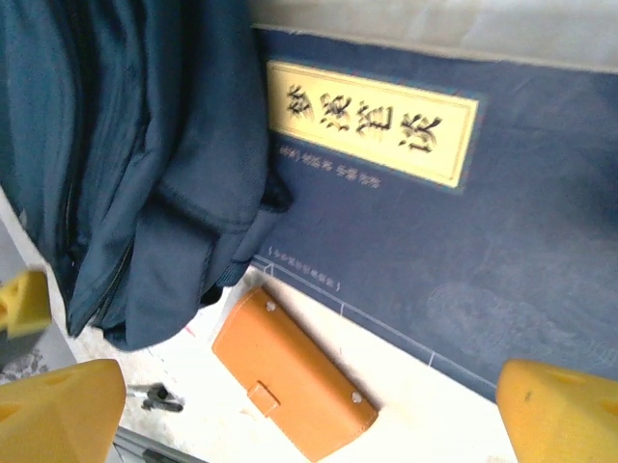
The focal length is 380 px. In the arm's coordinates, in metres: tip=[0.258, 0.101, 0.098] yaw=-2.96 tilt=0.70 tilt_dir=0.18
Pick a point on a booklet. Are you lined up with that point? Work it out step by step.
Booklet: at (483, 242)
Where the gripper would land, going straight down: (443, 254)
Offset right in the image: about 0.013 m
Offset up in the image: about 0.010 m
Image right, in the arm's axes = (cos(yaw), sin(yaw)) = (cos(-2.96), sin(-2.96)) = (-0.984, -0.181)
Image up, in the arm's axes = (-sin(yaw), cos(yaw)) = (0.181, -0.984)
Move = offset right * image right + offset up * image up = 0.013 * (-0.984, -0.181) + 0.010 * (0.181, -0.984) = (-0.011, -0.012) m
Goal = tip + move = (0.258, 0.101) + (-0.011, -0.012) = (0.247, 0.089) m
Length of the move = sqrt((-0.011)^2 + (-0.012)^2) = 0.016 m
Lined up (within 0.02 m)? 0.016 < 0.02, so yes
